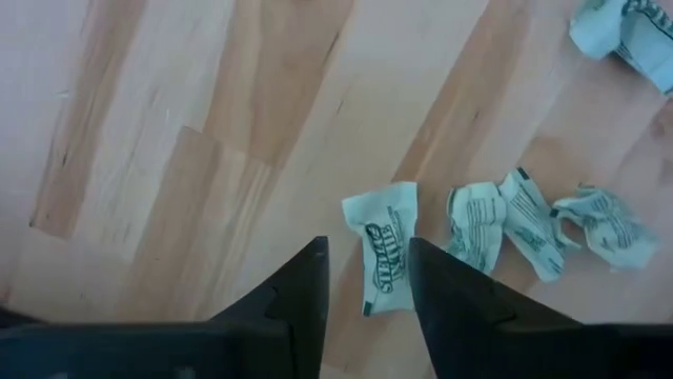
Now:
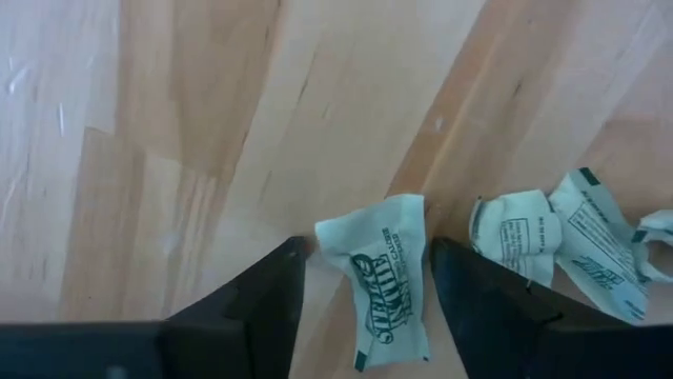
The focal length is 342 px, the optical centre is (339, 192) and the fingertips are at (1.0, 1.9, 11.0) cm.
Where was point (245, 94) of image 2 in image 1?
[300, 108]
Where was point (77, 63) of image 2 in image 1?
[186, 82]
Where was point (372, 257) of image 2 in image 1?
[380, 226]
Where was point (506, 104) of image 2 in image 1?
[470, 124]
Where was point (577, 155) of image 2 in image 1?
[516, 158]
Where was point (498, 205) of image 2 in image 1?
[466, 191]
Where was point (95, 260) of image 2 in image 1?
[168, 227]
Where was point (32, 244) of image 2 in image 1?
[120, 211]
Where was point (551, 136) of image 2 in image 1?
[499, 145]
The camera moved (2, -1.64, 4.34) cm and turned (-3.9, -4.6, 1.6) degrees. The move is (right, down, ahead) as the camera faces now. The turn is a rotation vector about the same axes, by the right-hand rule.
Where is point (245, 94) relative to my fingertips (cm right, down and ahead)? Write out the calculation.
In image 1: (300, 108)
Lens distortion: small
With the camera's turn undone = (300, 108) rotated by (3.9, 4.6, -1.6) degrees = (324, 84)
Shift in x = 324 - 245 = 79 px
Pixels from centre = 324 - 339 = -15 px
Depth = (focal length * move right - pixels from centre * move ahead) / shift = (342 * 2 - (-15) * 4.34) / 79 = (684 - (-65.1)) / 79 = 749.1 / 79 = 9.5 cm
Right of the camera = (x - centre x) * depth / focal length = (245 - 339) * 9.5 / 342 = -2.6 cm
Down from the camera = (y - centre y) * depth / focal length = (94 - 192) * 9.5 / 342 = -2.7 cm
Offset = (right, down, depth) - fingertips = (-2.6, -2.7, 9.5) - (1.0, 1.9, 11.0) = (-3.6, -4.6, -1.5) cm
Between the fingers? no
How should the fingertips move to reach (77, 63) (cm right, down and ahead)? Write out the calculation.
In image 1: (186, 82)
Lens distortion: small
With the camera's turn undone = (186, 82) rotated by (3.9, 4.6, -1.6) degrees = (211, 64)
Shift in x = 211 - 77 = 134 px
Pixels from centre = 211 - 339 = -128 px
Depth = (focal length * move right - pixels from centre * move ahead) / shift = (342 * 2 - (-128) * 4.34) / 134 = (684 - (-555.52)) / 134 = 1239.52 / 134 = 9.3 cm
Right of the camera = (x - centre x) * depth / focal length = (77 - 339) * 9.3 / 342 = -7.1 cm
Down from the camera = (y - centre y) * depth / focal length = (63 - 192) * 9.3 / 342 = -3.5 cm
Offset = (right, down, depth) - fingertips = (-7.1, -3.5, 9.3) - (1.0, 1.9, 11.0) = (-8.1, -5.4, -1.7) cm
Between the fingers? no
